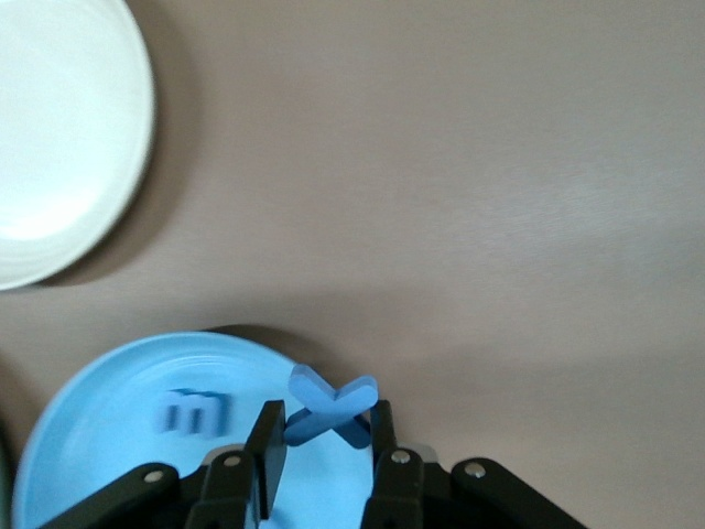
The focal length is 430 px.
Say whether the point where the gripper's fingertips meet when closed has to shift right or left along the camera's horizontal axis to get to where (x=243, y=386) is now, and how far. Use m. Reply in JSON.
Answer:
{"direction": "left", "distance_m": 0.049}

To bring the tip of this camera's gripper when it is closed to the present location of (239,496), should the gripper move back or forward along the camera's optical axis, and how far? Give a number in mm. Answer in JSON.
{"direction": "back", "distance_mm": 69}

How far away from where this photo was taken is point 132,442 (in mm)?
238

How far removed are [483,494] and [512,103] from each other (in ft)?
0.655

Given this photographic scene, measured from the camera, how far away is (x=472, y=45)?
23.1cm

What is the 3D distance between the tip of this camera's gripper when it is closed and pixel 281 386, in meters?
0.065

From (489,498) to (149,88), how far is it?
0.251 meters

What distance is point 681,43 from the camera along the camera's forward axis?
0.726ft

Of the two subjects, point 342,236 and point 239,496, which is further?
point 342,236

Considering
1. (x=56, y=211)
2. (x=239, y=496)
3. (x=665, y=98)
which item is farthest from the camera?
(x=56, y=211)

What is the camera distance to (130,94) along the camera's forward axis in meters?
0.239

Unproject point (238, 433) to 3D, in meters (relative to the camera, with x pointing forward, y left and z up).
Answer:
(0.233, 0.064, -0.092)

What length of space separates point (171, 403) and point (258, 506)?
0.140 meters

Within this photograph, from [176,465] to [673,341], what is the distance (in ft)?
0.902

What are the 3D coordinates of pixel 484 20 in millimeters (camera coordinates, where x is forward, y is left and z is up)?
(231, -71, 134)

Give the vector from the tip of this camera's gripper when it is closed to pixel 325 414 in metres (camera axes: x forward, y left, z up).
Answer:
(-0.017, -0.001, 0.009)

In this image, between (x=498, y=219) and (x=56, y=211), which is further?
(x=56, y=211)

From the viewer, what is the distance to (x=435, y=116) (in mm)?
232

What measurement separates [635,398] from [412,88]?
20.2cm

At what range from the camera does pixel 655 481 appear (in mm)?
218

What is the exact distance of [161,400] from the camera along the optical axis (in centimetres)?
23.5

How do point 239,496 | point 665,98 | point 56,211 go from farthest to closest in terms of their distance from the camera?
point 56,211 > point 665,98 > point 239,496

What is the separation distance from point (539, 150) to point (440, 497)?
0.187 metres

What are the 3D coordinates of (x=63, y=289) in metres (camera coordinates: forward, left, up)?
(0.251, 0.173, -0.014)

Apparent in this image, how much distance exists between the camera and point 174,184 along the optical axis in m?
0.246

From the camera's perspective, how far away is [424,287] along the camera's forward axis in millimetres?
231
